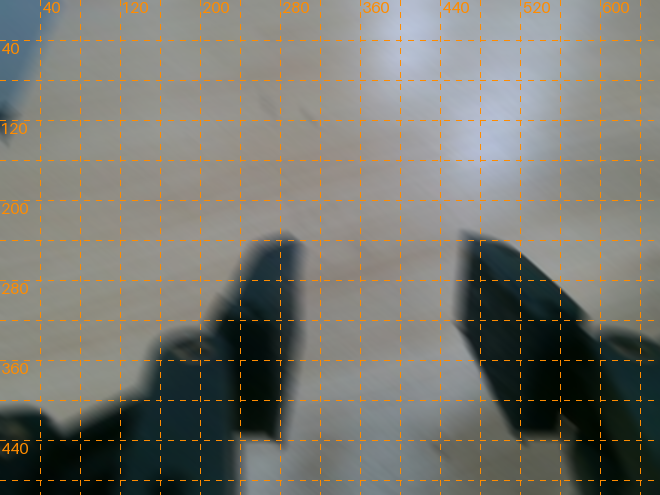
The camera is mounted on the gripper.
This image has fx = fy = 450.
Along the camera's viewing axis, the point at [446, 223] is 0.18 meters out.
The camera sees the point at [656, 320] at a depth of 0.15 meters.
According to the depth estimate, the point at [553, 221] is 0.18 meters from the camera.
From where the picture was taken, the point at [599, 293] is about 0.16 meters away.
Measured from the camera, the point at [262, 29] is 0.32 meters away.
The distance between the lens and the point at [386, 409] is 0.13 meters.
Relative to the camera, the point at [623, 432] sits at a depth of 0.06 meters.
